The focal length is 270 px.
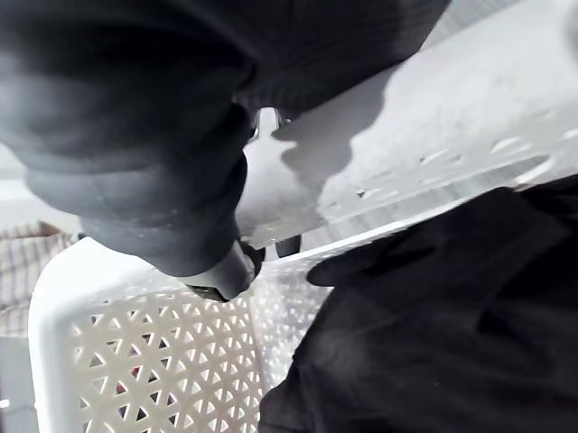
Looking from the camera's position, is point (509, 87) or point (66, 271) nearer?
point (509, 87)

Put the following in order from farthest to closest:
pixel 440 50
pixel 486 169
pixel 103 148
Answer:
1. pixel 486 169
2. pixel 440 50
3. pixel 103 148

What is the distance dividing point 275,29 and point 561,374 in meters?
0.15

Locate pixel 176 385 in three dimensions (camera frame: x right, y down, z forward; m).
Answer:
(-0.072, 0.109, 0.189)

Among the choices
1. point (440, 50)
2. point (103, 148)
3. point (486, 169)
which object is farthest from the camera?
point (486, 169)

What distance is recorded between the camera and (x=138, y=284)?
0.450 feet

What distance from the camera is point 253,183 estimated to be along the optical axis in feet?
0.29

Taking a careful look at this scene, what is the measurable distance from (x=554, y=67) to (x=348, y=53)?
0.05 m

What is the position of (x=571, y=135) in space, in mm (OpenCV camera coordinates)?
(99, -31, 90)

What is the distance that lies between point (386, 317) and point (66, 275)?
0.522 ft

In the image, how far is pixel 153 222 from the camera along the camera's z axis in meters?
0.06

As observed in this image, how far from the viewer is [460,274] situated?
0.14 metres

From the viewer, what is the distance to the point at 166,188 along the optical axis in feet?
0.17

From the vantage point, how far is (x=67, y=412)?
141mm

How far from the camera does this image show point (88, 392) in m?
0.15

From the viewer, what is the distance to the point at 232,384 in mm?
227

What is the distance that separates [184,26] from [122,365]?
0.616ft

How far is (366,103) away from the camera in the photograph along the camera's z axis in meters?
0.08

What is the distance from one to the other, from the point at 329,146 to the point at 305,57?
0.03 m

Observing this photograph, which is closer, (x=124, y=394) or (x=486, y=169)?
(x=486, y=169)

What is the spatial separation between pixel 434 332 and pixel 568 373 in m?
0.05

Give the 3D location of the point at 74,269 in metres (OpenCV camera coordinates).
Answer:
(-0.097, 0.020, 0.129)

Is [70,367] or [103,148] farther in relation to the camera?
[70,367]
